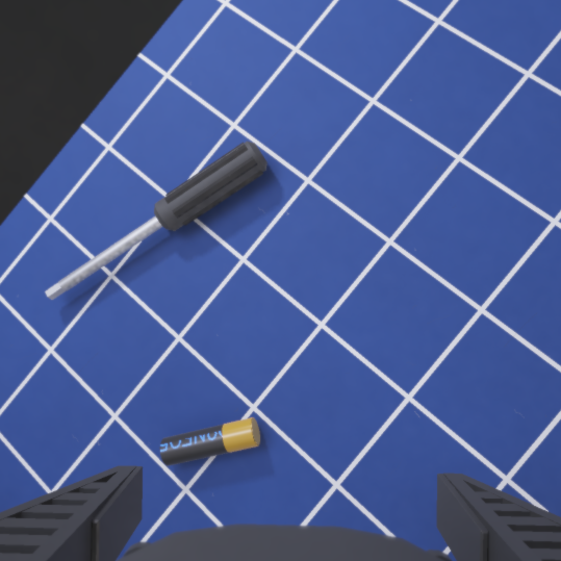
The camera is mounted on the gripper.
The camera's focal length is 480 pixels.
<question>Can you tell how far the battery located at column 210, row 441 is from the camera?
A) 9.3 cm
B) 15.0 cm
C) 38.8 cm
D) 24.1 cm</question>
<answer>D) 24.1 cm</answer>
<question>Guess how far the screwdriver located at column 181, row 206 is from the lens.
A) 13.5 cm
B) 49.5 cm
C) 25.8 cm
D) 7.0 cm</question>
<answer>C) 25.8 cm</answer>
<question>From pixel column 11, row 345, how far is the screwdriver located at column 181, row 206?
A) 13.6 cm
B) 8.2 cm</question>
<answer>A) 13.6 cm</answer>
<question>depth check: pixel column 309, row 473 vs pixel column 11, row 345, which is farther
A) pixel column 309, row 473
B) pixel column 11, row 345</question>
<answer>B) pixel column 11, row 345</answer>
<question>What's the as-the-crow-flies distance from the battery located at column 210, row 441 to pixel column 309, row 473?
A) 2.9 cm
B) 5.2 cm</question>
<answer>B) 5.2 cm</answer>
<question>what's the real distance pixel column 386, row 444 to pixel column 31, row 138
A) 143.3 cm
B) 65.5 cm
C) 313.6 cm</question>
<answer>B) 65.5 cm</answer>
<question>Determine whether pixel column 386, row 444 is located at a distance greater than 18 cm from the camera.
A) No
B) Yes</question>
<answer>B) Yes</answer>
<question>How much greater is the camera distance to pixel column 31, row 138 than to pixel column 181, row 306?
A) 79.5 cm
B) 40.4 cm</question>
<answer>B) 40.4 cm</answer>
